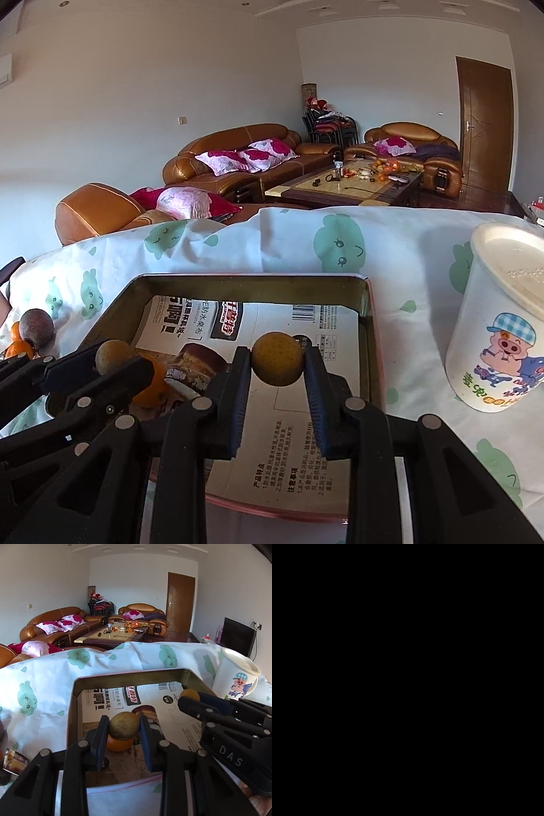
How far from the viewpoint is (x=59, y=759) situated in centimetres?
5.6

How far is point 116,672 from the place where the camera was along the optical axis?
0.210 metres

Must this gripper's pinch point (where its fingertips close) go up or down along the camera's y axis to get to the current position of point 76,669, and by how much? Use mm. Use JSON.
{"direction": "up", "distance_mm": 60}

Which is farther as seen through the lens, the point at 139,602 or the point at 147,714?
the point at 139,602

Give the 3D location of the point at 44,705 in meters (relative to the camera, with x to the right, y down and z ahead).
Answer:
(-0.156, 0.043, 0.174)

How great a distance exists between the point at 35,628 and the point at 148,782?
256.0 cm

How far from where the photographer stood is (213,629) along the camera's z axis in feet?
8.186

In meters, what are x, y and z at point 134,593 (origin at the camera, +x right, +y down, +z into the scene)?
(0.013, -2.819, 3.479)

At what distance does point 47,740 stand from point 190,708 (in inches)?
7.32

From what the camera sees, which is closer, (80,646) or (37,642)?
(37,642)

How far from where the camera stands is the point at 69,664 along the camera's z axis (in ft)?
0.630

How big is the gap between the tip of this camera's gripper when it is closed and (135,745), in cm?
4.6

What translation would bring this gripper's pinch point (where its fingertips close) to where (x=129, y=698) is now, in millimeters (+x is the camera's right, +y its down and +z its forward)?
(2, -11, 80)

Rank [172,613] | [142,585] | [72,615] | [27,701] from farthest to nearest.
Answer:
[172,613] → [142,585] → [72,615] → [27,701]

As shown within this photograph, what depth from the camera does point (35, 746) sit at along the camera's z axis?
0.116 meters

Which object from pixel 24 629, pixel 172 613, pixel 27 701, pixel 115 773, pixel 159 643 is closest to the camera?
pixel 115 773

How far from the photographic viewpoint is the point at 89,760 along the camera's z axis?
5.9 cm

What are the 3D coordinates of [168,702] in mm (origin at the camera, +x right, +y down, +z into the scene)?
(56, 39, 212)

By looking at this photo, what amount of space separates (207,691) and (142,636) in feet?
5.443

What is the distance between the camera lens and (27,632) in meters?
1.532

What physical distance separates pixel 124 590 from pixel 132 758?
4503 mm

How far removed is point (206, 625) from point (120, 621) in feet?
7.594

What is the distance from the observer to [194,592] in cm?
319.2

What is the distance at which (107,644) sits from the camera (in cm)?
138.4

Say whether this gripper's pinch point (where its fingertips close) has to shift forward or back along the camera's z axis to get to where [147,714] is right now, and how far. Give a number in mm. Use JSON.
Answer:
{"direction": "forward", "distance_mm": 19}

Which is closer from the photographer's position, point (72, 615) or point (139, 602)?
point (72, 615)

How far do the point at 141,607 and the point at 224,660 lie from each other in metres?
3.870
